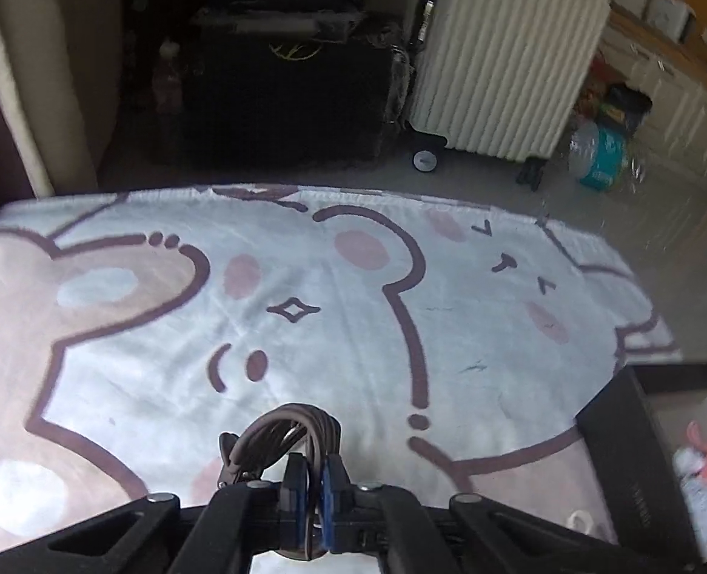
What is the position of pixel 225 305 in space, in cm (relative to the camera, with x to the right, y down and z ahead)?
(-9.3, 1.2, 32.1)

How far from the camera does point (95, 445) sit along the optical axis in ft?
0.734

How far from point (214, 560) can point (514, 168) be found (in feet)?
3.641

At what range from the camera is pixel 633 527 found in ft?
0.744

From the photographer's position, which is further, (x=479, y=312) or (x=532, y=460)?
(x=479, y=312)

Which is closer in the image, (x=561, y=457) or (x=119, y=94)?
(x=561, y=457)

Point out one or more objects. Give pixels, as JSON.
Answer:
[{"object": "clip", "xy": [288, 431]}]

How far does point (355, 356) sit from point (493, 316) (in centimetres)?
13.5

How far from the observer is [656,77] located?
1308 millimetres

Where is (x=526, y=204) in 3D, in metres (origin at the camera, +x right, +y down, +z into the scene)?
(0.372, -0.187, 0.924)

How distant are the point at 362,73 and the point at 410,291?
1.666 ft

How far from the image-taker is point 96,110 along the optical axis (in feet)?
1.804

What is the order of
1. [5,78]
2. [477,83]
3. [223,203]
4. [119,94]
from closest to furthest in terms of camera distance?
[5,78] < [223,203] < [119,94] < [477,83]

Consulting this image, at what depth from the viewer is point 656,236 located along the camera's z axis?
1.041m

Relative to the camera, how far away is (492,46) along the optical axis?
0.752 m

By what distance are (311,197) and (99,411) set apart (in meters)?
0.273

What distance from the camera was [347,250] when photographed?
39.1 centimetres

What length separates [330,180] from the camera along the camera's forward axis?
0.806 meters
